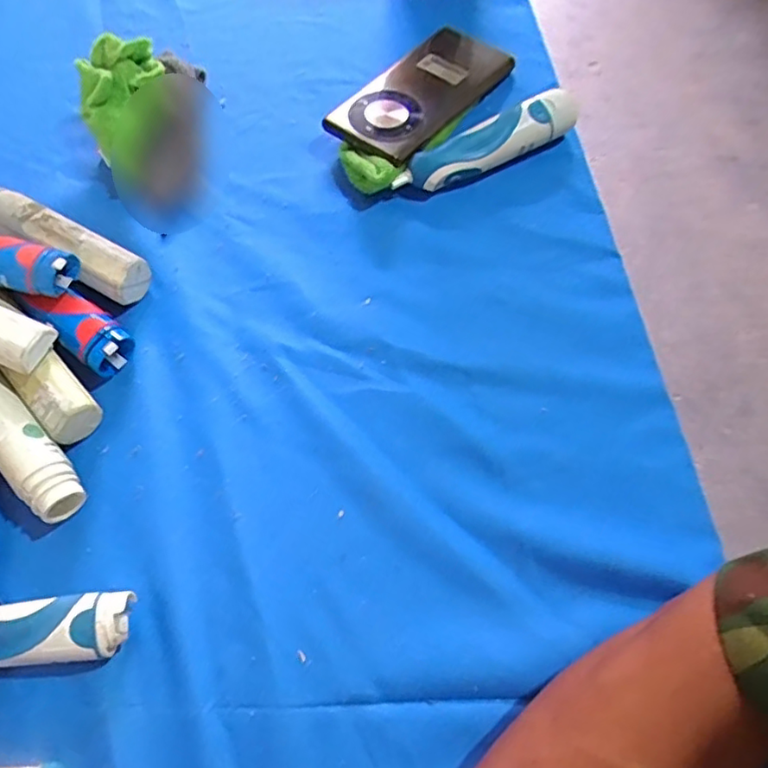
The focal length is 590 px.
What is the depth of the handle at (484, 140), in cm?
45.1
